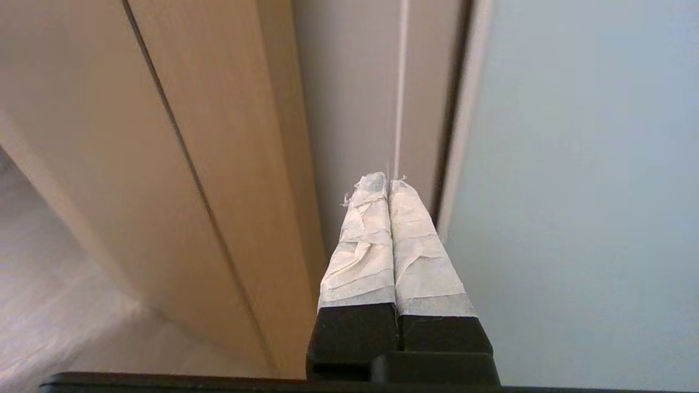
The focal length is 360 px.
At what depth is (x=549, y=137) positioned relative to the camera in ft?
1.160

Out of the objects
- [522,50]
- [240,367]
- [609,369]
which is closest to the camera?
[522,50]

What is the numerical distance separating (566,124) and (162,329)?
3.858 ft

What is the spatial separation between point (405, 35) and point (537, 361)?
501 mm

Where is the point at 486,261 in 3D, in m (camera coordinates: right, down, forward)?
(0.187, 0.083, 0.485)

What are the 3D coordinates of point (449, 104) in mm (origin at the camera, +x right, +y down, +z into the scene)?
(105, -101, 375)

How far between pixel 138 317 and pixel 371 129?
1079 mm

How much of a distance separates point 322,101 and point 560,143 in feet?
0.867

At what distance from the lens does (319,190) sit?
0.503 metres

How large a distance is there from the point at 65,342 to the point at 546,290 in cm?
130.8

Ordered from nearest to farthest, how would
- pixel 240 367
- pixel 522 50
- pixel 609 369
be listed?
pixel 522 50
pixel 609 369
pixel 240 367

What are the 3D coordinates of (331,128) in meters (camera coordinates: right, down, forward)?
(-0.022, -0.092, 0.453)

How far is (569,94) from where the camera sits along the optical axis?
32.4 cm

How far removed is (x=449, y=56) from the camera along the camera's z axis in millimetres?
347

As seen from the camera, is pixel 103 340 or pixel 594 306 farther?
pixel 103 340

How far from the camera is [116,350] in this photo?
3.467 feet

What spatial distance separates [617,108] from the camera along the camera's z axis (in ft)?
1.017

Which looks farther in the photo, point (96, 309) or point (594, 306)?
point (96, 309)

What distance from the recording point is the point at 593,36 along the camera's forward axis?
0.292 m

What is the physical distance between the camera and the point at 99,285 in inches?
46.54

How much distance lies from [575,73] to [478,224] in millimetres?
206

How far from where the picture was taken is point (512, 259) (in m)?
0.459

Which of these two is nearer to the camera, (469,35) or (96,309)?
(469,35)
